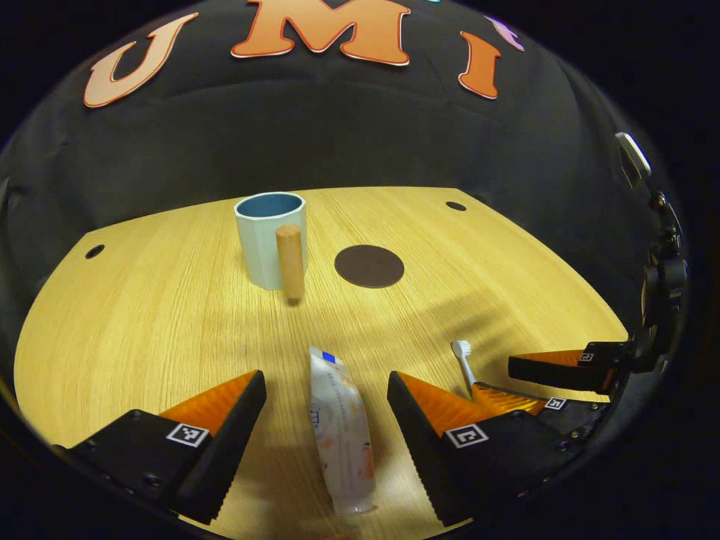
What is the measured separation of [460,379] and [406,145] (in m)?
0.564

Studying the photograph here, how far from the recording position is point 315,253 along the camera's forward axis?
0.332 metres

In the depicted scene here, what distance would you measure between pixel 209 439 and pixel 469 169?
795 millimetres

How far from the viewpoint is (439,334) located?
24.1cm

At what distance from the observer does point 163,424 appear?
0.165ft

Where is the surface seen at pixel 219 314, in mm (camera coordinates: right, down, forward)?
(-153, 56, 227)

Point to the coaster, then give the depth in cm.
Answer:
(369, 265), 32.0 cm

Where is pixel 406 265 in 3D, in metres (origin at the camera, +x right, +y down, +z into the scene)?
(0.066, -0.007, 0.330)

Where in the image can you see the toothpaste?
(339,427)

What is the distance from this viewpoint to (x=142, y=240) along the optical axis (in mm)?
332

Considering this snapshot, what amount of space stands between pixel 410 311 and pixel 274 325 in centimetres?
14.9

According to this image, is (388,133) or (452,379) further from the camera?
(388,133)

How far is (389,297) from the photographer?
0.278 metres

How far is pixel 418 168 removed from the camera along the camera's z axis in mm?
576

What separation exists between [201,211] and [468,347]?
56.8cm

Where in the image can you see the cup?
[270,238]

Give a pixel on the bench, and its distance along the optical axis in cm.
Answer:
[142,315], 20.0 cm

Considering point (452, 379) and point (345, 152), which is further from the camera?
point (345, 152)

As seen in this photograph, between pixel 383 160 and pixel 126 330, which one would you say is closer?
pixel 126 330

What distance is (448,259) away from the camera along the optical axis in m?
0.354

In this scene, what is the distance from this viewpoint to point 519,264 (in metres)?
0.369
